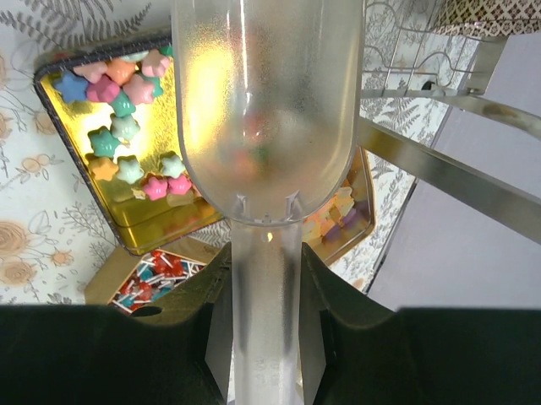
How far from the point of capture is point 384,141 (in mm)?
246

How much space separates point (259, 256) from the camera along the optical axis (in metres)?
0.112

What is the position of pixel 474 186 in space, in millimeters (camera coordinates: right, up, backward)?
(123, 12, -199)

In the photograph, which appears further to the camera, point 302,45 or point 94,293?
point 94,293

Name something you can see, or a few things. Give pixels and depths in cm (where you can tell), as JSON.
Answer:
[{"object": "clear scoop", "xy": [266, 110]}, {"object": "gold tin", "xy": [169, 221], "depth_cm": 34.1}]

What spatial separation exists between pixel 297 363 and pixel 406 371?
0.112 m

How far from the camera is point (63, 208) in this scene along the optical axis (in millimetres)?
303

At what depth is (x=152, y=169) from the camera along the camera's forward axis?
1.050 feet

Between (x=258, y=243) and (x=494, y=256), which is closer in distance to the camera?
(x=258, y=243)

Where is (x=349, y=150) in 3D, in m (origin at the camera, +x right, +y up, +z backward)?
(0.026, 0.018, -0.109)

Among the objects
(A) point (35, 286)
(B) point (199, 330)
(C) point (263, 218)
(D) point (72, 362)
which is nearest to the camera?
(D) point (72, 362)

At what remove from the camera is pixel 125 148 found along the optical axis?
295 mm

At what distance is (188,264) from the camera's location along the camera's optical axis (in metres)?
0.389

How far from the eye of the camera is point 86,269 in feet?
1.148

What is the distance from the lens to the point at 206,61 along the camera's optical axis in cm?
9.2

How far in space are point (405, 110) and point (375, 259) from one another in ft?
1.074

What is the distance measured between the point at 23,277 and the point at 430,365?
0.388 meters

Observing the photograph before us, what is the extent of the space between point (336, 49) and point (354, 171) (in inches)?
15.30
